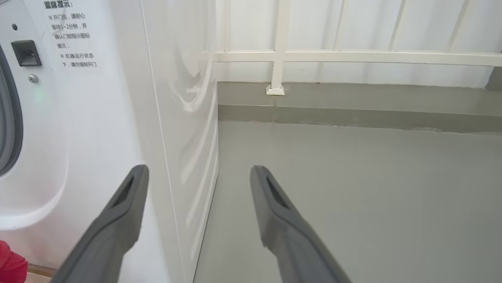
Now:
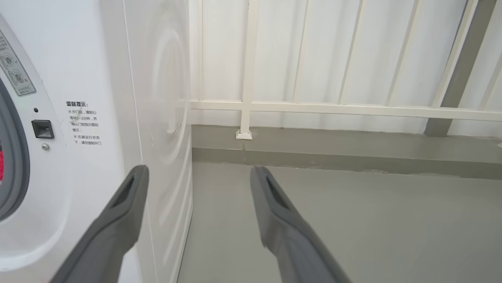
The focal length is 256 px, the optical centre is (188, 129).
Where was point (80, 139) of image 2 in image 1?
[69, 60]
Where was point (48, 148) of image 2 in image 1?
[37, 80]
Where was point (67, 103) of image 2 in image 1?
[46, 4]
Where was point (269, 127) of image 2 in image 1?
[303, 83]
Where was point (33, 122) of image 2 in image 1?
[13, 44]
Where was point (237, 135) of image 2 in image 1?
[268, 91]
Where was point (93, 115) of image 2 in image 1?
[81, 21]
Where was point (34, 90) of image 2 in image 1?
out of view
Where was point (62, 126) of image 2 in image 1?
[44, 42]
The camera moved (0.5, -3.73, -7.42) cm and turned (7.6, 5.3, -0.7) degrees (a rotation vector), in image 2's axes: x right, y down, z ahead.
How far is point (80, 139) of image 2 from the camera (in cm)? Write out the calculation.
In image 1: (69, 60)
Lens distortion: small
With the camera's turn undone = (69, 60) rotated by (-7.6, -5.3, 0.7) degrees = (43, 91)
Parallax in y = 91 − 139 = -48 px
Pixels from centre = 91 − 129 = -38 px
Depth = (focal length × move down − pixels from centre × move ahead) ÷ parallax = (256 × (-3.73) − (-38) × (-7.42)) ÷ (-48) = (-954.88 − 281.96) ÷ (-48) = -1236.84 ÷ (-48) = 25.8 cm
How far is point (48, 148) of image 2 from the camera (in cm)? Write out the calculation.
In image 1: (37, 80)
Lens distortion: small
With the camera's turn undone = (37, 80) rotated by (-7.6, -5.3, 0.7) degrees = (7, 111)
Parallax in x = 7 − 48 = -41 px
Pixels from centre = 7 − 188 = -181 px
Depth = (focal length × move right − pixels from centre × move ahead) ÷ parallax = (256 × 0.5 − (-181) × (-7.42)) ÷ (-41) = (128 − 1343.02) ÷ (-41) = -1215.02 ÷ (-41) = 29.6 cm
